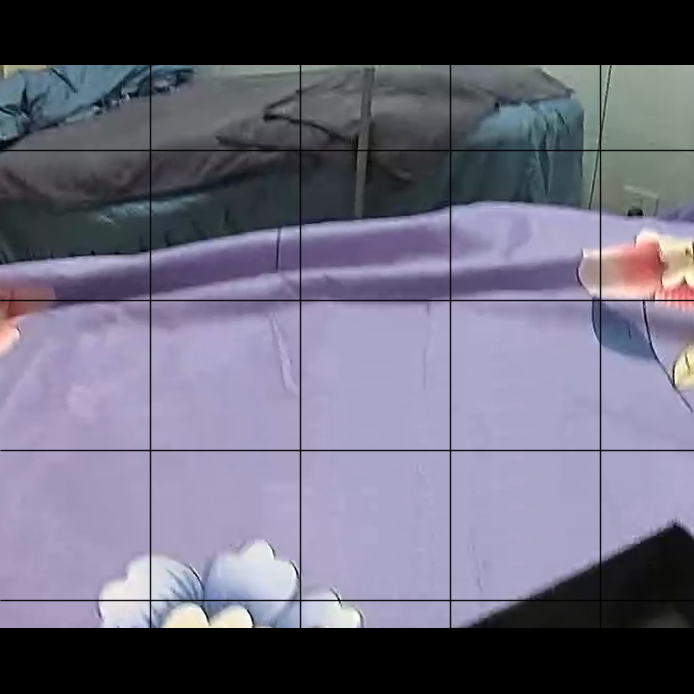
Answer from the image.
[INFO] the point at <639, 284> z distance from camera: 40.7 centimeters
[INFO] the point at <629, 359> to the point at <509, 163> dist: 61.8 centimeters
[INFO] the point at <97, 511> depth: 32.0 centimeters
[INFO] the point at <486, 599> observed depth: 23.8 centimeters
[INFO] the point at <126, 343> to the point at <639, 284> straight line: 37.2 centimeters
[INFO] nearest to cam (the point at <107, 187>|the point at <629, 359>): The point at <629, 359>
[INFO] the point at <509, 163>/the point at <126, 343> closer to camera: The point at <126, 343>
